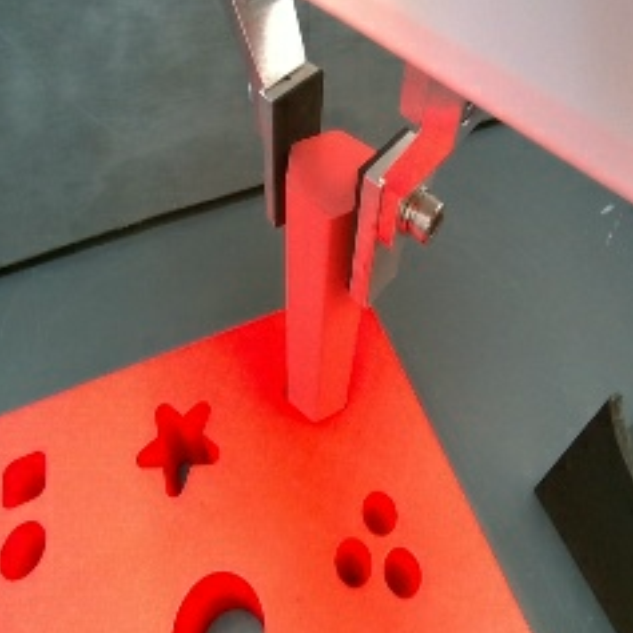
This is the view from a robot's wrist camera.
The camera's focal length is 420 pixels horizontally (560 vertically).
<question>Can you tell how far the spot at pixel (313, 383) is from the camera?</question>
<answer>Around 18.0 cm.</answer>
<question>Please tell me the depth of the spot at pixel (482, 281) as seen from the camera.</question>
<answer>Around 32.3 cm.</answer>
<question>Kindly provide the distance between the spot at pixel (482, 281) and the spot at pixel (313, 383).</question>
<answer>Around 19.6 cm.</answer>
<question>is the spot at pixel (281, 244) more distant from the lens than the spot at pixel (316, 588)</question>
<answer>Yes.</answer>
